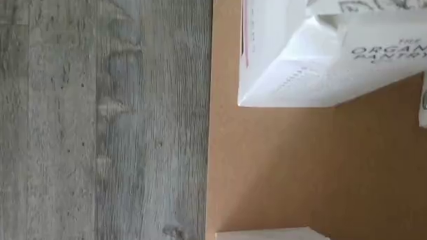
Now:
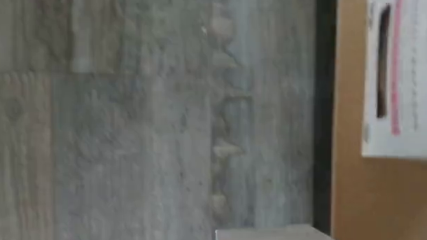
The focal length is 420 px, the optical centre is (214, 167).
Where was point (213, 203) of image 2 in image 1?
[97, 166]
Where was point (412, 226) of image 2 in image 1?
[292, 180]
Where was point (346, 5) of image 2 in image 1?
out of view
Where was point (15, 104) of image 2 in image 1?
out of view
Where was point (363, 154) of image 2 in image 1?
[239, 103]
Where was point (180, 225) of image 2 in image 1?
[59, 190]
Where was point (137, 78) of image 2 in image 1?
[13, 27]
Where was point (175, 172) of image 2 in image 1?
[54, 131]
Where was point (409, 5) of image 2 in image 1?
out of view
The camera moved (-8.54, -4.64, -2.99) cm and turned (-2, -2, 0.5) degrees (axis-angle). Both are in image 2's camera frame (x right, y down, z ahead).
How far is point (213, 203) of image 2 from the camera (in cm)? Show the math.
In image 1: (97, 166)
Lens distortion: small
Corrected for the turn = (97, 166) rotated by (2, 2, -0.5) degrees = (113, 152)
Parallax in x = 113 − 213 = -100 px
Pixels from centre = 113 − 214 = -101 px
Depth = (focal length × move right − pixels from centre × move ahead) / parallax = (420 × (-8.54) − (-101) × (-2.99)) / (-100) = (-3586.8 − 301.99) / (-100) = -3888.79 / (-100) = 38.9 cm
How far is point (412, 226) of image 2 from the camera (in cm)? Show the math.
In image 1: (292, 180)
Lens distortion: small
Corrected for the turn = (292, 180) rotated by (2, 2, -0.5) degrees = (307, 165)
Parallax in x = 307 − 412 = -105 px
Pixels from centre = 307 − 214 = 93 px
Depth = (focal length × move right − pixels from centre × move ahead) / parallax = (420 × (-8.54) − 93 × (-2.99)) / (-105) = (-3586.8 − (-278.07)) / (-105) = -3308.73 / (-105) = 31.5 cm
